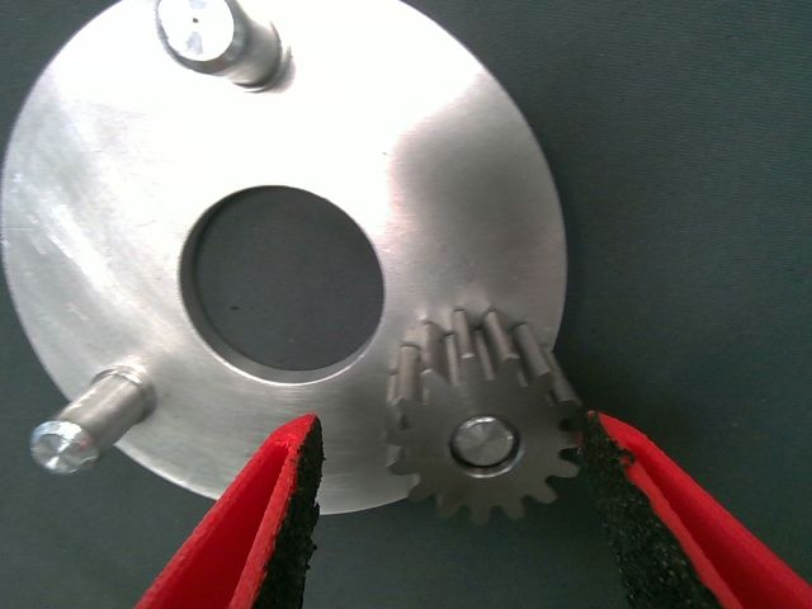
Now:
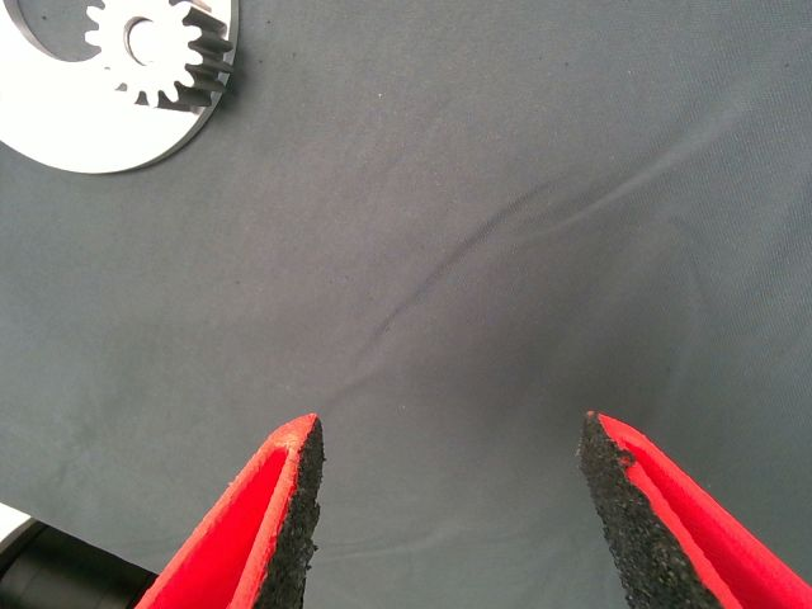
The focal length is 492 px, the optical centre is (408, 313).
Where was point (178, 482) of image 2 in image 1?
out of view
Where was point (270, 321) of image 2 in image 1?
out of view
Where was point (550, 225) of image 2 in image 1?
out of view
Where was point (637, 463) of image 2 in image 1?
on the gripper
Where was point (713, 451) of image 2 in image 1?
out of view
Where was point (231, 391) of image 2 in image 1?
out of view
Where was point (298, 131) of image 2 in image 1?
hidden
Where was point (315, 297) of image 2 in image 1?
out of view
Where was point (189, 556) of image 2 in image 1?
on the gripper
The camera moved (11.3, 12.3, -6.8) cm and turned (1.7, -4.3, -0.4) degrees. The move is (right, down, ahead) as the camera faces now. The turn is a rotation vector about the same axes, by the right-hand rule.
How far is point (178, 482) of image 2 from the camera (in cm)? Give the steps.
Same point in image 1: out of view, so can't triangulate
Depth ≈ 26.3 cm
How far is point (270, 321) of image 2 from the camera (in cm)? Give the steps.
Same point in image 1: out of view, so can't triangulate
Depth ≈ 22.9 cm
